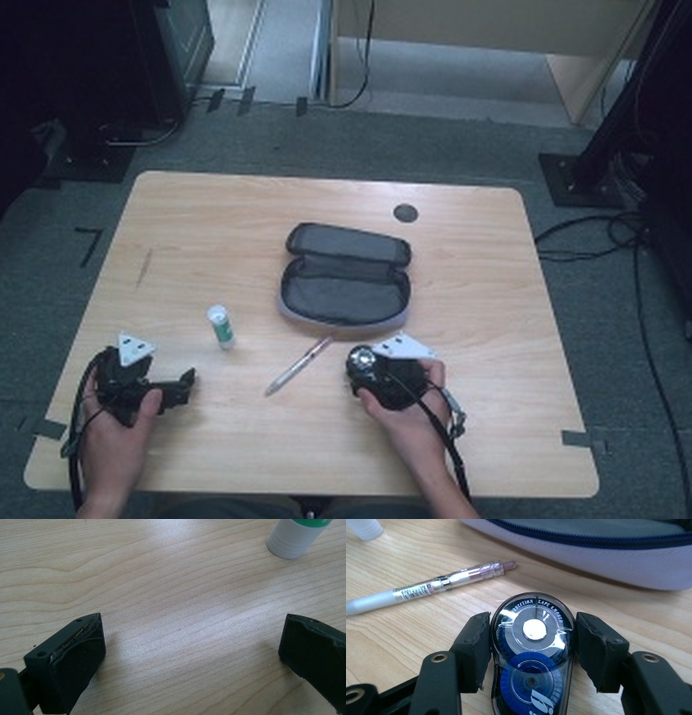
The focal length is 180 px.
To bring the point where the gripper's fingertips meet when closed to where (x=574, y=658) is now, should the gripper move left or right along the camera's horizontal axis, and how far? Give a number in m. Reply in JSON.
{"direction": "right", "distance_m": 0.020}

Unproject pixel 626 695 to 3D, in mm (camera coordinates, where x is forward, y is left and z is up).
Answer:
(66, -40, -30)

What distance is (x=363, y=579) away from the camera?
161 mm

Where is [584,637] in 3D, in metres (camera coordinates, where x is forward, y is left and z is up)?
(0.083, -0.030, -0.010)

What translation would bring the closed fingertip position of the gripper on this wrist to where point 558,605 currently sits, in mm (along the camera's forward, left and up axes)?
(-21, -11, 12)

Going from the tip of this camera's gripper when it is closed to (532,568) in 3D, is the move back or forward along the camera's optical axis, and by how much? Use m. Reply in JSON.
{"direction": "forward", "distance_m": 0.035}

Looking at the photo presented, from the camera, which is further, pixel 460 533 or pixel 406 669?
pixel 460 533

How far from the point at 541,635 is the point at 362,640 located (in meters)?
0.13

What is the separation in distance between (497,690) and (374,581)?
15.7cm

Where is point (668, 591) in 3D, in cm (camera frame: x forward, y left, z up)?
(12.5, -10.7, 1.8)

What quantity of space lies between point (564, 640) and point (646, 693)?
0.123 feet

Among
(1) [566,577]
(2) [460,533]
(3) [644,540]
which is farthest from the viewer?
(2) [460,533]

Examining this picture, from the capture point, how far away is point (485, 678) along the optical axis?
9.2cm

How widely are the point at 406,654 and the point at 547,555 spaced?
11.9cm

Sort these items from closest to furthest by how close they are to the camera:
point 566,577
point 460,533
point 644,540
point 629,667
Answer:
1. point 629,667
2. point 644,540
3. point 566,577
4. point 460,533

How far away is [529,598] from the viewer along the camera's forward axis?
92mm

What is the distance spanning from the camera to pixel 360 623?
0.14m

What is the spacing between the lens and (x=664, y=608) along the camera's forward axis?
4.67 inches

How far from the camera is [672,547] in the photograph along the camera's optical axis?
0.298ft

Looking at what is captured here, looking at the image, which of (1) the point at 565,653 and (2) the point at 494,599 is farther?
(2) the point at 494,599

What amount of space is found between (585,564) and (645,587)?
43 mm

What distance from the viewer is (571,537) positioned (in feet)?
0.34

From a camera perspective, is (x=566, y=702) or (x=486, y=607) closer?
(x=566, y=702)

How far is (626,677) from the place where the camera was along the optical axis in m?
0.07

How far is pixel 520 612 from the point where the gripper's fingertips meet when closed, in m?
0.03

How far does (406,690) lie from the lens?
0.205ft
